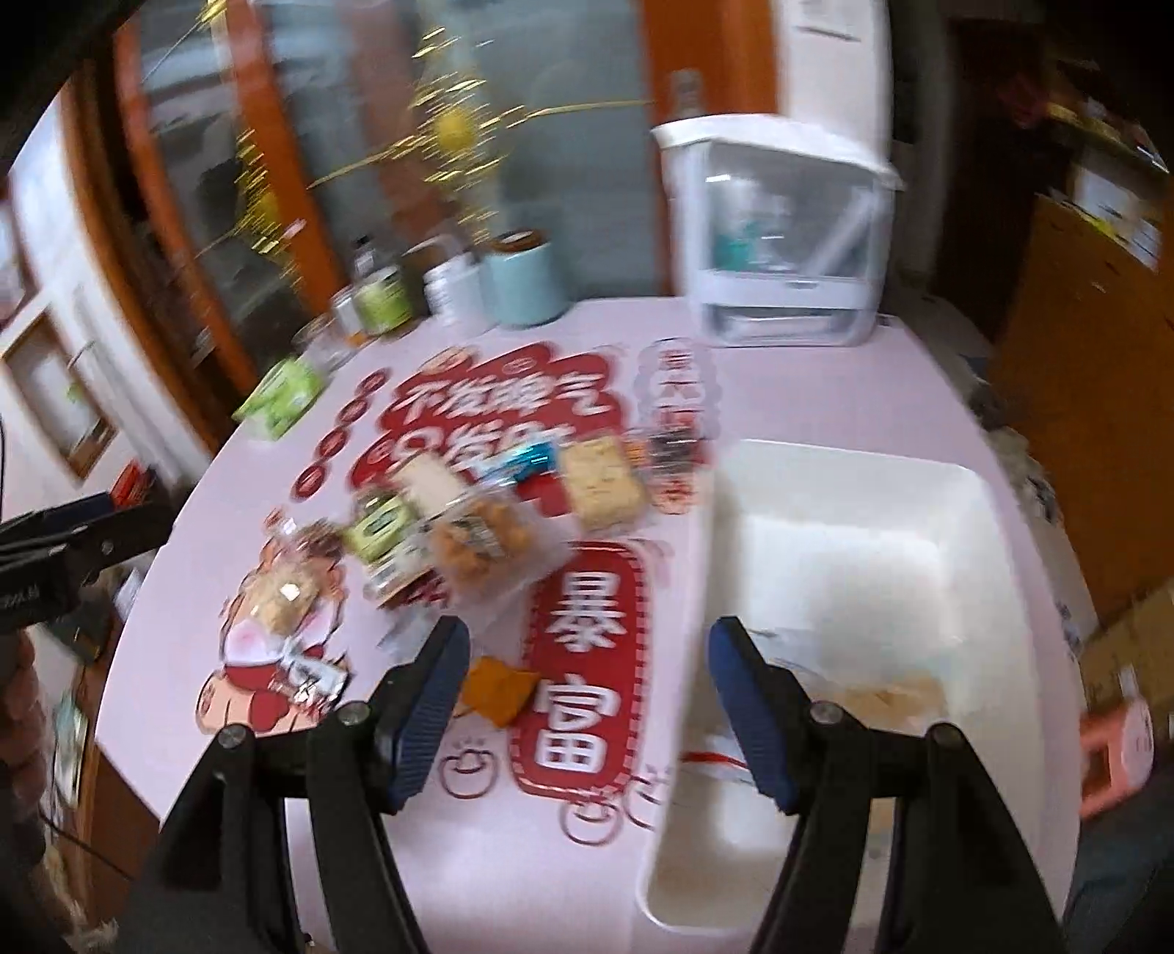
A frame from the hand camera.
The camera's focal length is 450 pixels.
Give me the depth of the blue-wrapped candy. Answer in cm. A rough figure will do.

It's roughly 43 cm from the lens.

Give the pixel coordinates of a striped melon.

I can't spot any striped melon.

Point to a white rectangular plastic bin.

(954, 514)

Does the pale square cracker pack measure wider than 3 cm across?

Yep

What depth does the camera see the flat orange sachet at, in cm? A rough figure will do.

Estimated at 29 cm.

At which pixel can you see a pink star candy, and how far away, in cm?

I can't tell, because I don't see any pink star candy.

